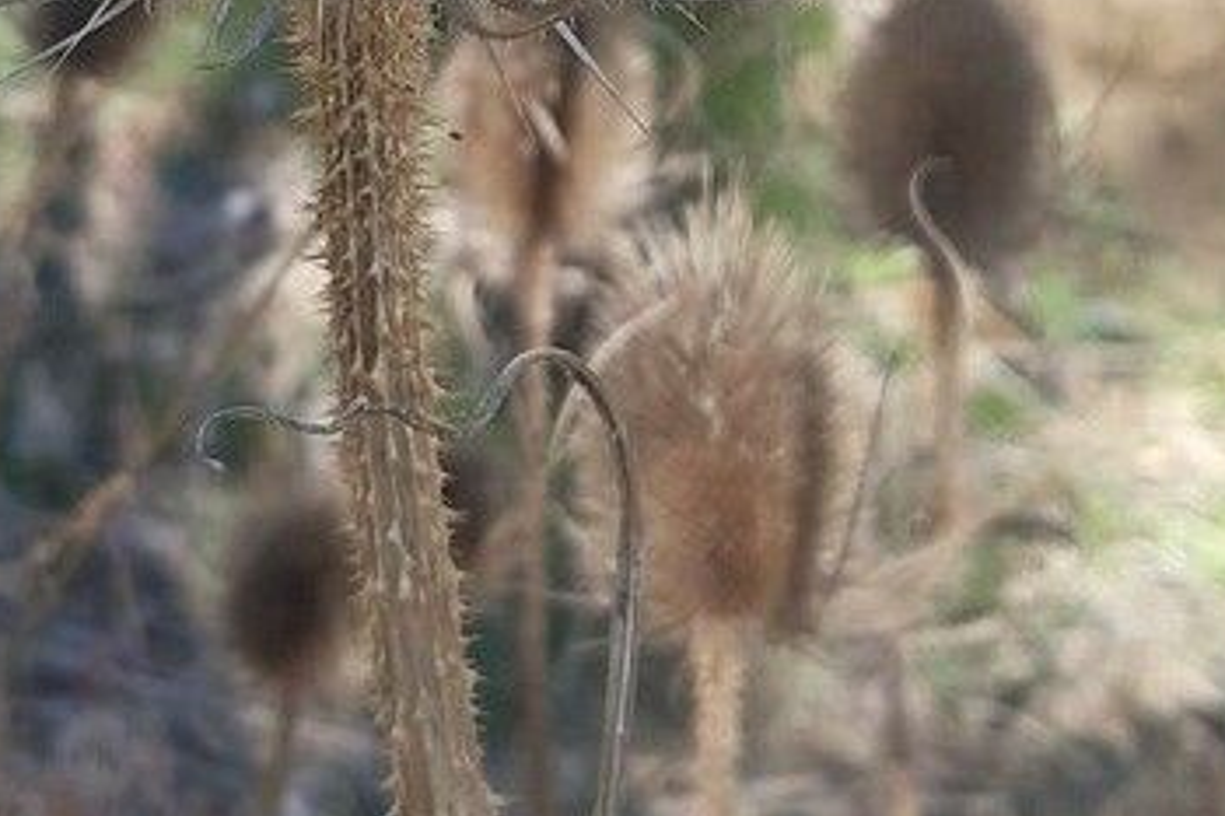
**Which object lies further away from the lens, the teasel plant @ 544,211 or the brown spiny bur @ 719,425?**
the teasel plant

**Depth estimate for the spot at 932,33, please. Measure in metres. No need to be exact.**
0.69 m

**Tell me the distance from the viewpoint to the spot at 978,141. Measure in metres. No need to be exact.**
0.68 m

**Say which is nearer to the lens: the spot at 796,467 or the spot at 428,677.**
the spot at 428,677

